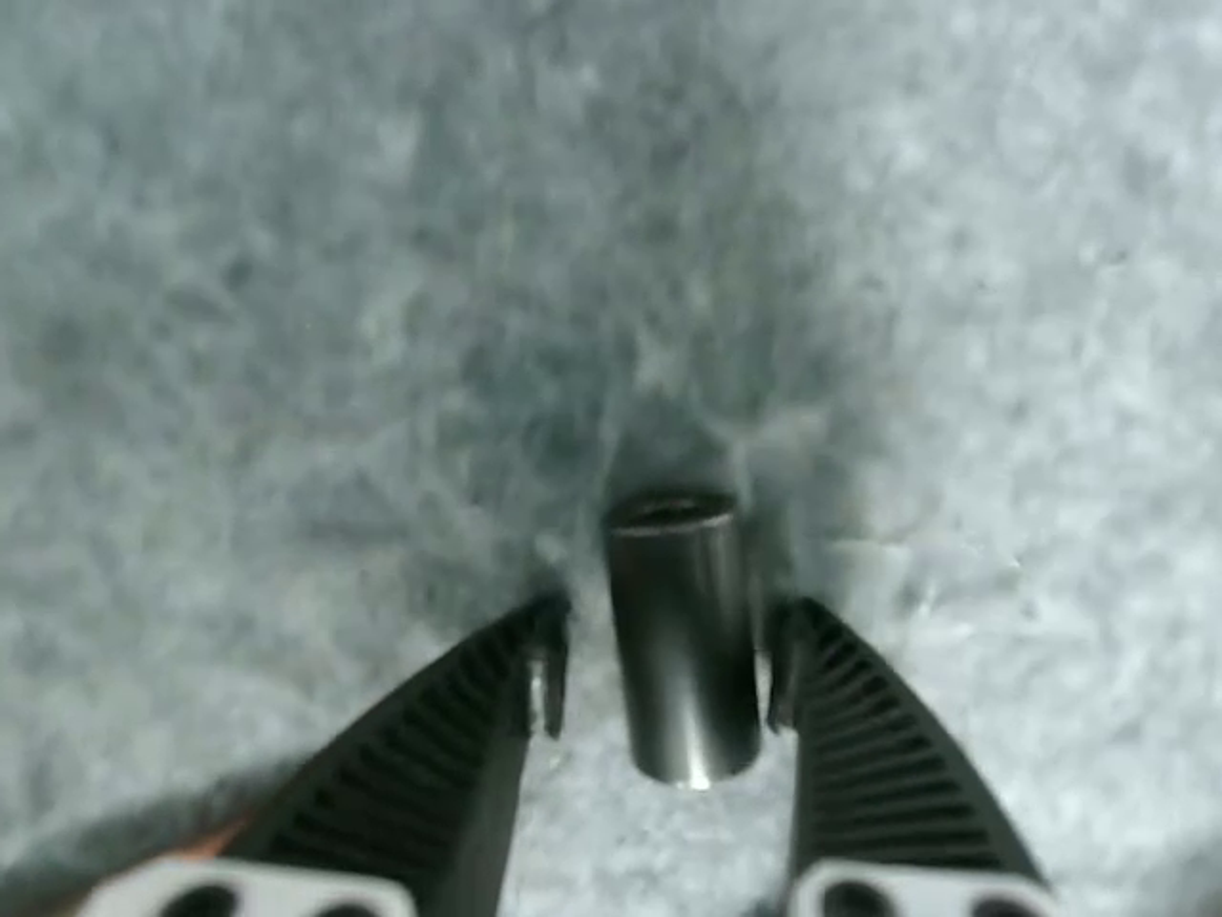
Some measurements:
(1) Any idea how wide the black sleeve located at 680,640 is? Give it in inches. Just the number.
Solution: 0.6
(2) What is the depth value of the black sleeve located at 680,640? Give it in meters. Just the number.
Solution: 0.095
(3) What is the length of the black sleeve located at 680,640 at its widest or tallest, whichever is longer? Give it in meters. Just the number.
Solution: 0.034
